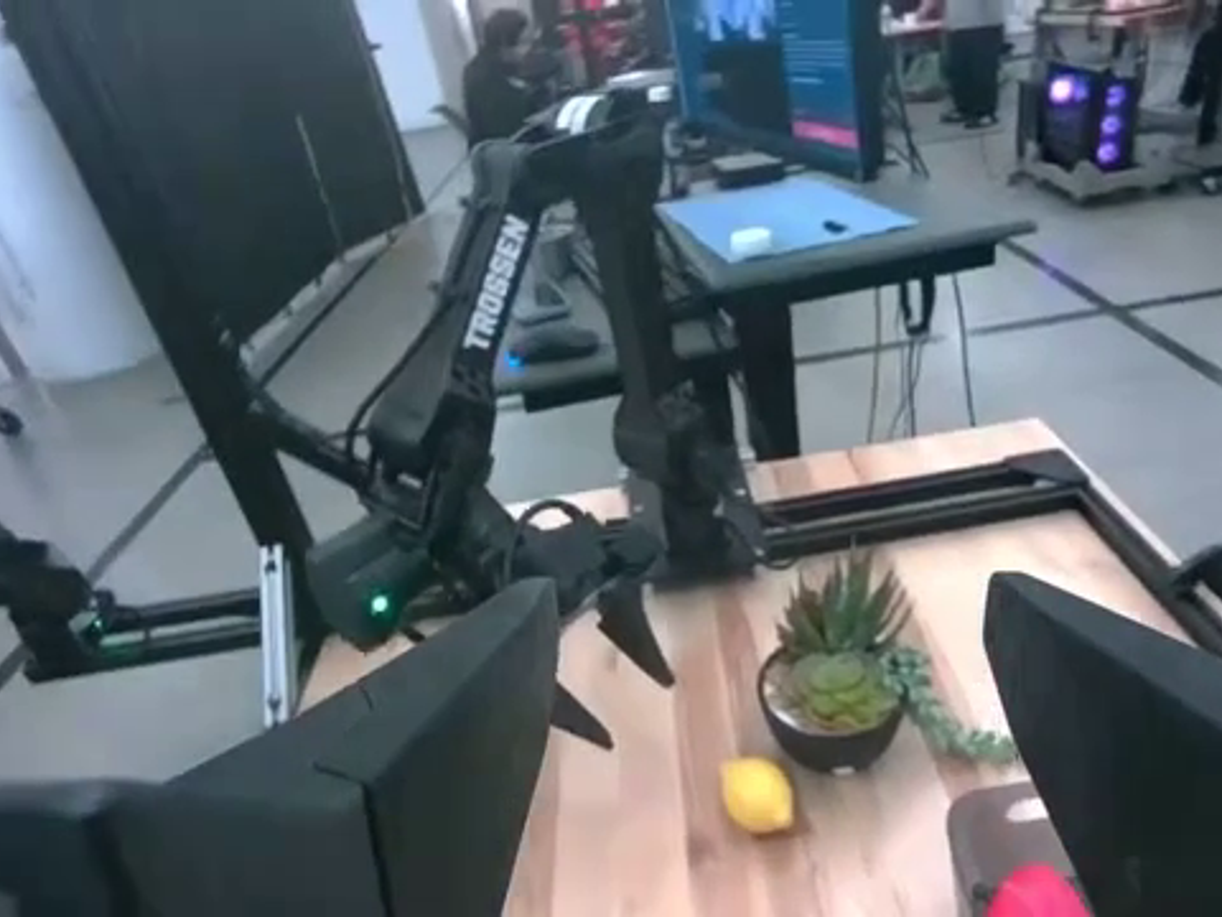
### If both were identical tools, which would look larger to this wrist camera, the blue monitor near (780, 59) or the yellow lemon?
The yellow lemon.

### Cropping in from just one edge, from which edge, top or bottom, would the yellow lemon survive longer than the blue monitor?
Top.

